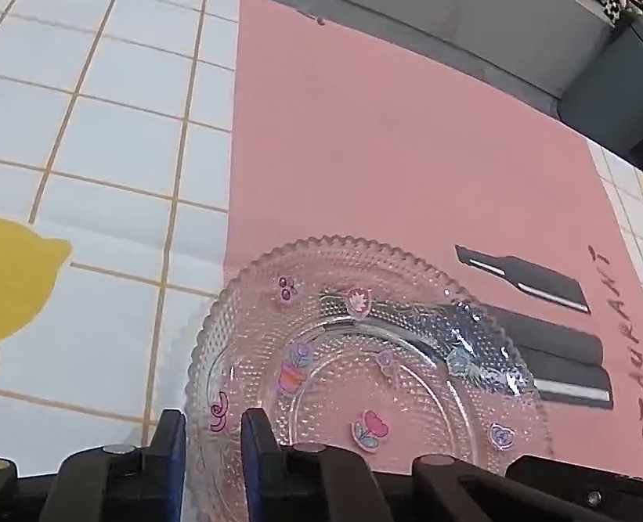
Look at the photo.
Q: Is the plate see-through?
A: Yes, it's clear.
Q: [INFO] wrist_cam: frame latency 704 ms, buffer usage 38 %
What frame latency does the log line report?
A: The log line reports a frame latency of 704 ms.
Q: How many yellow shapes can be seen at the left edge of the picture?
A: There is one yellow shape.
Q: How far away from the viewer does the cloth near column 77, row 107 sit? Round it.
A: 0.21 metres.
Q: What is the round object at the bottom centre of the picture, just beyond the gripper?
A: A clear patterned plate
